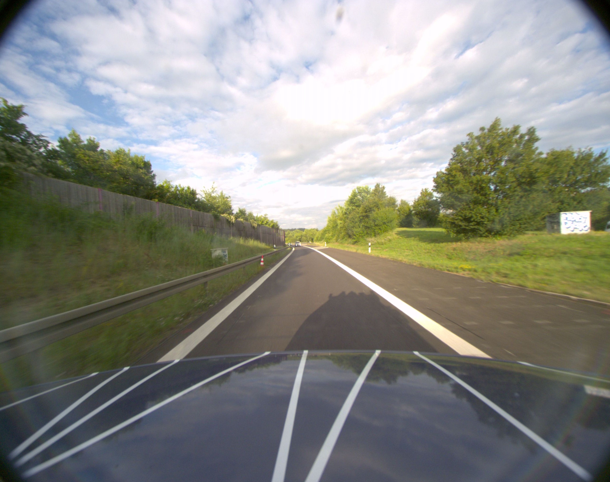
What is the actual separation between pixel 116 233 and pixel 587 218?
2713cm

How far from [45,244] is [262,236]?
3389cm

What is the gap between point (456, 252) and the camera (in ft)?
47.1

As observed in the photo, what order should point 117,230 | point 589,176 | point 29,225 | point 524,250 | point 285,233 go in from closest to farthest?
1. point 29,225
2. point 117,230
3. point 524,250
4. point 589,176
5. point 285,233

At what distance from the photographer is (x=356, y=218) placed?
4013 centimetres

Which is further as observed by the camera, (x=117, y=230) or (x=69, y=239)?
(x=117, y=230)

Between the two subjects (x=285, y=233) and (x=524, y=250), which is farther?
(x=285, y=233)

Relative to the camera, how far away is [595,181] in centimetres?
1635

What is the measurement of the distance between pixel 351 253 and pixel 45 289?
890 inches

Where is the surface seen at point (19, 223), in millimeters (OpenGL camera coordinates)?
(-7725, 539, -5774)

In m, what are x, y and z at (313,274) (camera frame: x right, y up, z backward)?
(0.36, -1.50, -10.41)

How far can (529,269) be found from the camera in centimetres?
774

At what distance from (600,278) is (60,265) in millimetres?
14960

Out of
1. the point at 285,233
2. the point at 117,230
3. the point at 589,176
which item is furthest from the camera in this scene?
the point at 285,233

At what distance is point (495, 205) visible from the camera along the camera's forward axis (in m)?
12.8

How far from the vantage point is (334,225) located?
66671 mm

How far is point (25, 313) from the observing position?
451 centimetres

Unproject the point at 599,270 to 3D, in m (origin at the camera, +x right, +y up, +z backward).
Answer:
(8.76, -0.82, -6.40)

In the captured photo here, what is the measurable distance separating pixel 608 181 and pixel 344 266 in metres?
22.5

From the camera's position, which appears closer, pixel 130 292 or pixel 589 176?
pixel 130 292

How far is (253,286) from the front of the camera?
8.19 metres

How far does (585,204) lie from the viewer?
16964 millimetres

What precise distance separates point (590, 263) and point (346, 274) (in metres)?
8.53
